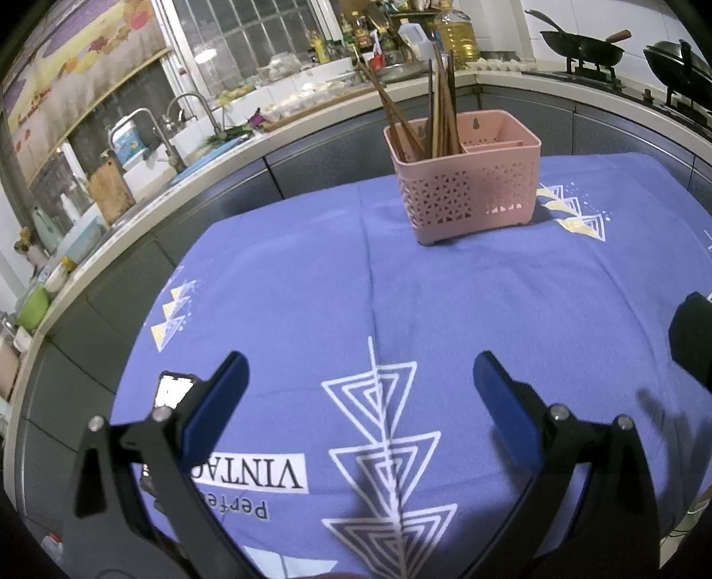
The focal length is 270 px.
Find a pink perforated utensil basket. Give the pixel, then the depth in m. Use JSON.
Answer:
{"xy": [471, 196], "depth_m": 0.264}

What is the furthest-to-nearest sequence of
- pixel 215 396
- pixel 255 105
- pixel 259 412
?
pixel 255 105
pixel 259 412
pixel 215 396

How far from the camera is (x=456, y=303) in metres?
0.248

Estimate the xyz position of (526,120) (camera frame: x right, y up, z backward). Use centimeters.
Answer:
(51.8, 50.3, -63.1)

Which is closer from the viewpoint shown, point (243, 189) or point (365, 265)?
point (365, 265)

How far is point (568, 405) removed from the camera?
15.2 cm

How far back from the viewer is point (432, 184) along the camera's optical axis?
25.4 centimetres

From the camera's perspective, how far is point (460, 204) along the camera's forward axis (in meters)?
0.272

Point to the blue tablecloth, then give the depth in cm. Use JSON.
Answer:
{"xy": [311, 276], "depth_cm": 33.0}

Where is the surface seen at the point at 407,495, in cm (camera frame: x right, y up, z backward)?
(3.4, -15.3, -15.1)

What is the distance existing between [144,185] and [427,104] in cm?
116.7

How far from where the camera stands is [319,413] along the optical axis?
21.1cm

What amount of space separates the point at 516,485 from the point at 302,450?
6.68 inches

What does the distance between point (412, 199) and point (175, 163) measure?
0.979 m

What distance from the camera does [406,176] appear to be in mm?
251

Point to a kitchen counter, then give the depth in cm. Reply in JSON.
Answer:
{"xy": [248, 147], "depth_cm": 59.3}

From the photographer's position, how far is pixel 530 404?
6.9cm

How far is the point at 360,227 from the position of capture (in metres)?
0.370

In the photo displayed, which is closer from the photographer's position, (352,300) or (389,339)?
(389,339)

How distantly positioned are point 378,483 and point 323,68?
4.417ft
